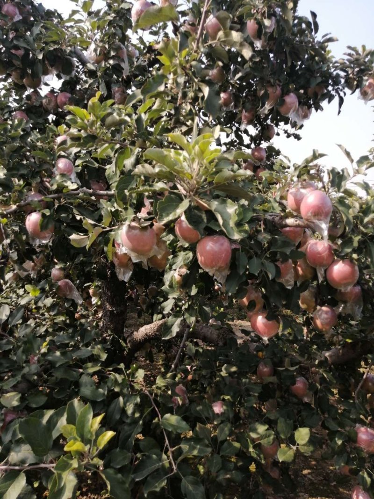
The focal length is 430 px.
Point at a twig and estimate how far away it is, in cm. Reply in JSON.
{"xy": [164, 432], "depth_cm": 103.2}
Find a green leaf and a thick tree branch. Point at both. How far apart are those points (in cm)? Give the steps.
Green leaf: pixel (156, 16), depth ~ 101.6 cm
Thick tree branch: pixel (192, 333), depth ~ 164.6 cm
Offset across the image ~ 88.4 cm
Depth offset = 164.6 - 101.6 = 63.0 cm
Total distance = sqrt(offset across the image**2 + depth offset**2) = sqrt(88.4**2 + 63.0**2) = 108.6 cm
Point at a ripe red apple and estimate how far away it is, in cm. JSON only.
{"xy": [214, 253], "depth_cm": 83.2}
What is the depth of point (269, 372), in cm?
135.4
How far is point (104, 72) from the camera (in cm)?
164.3
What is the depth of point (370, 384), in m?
1.464
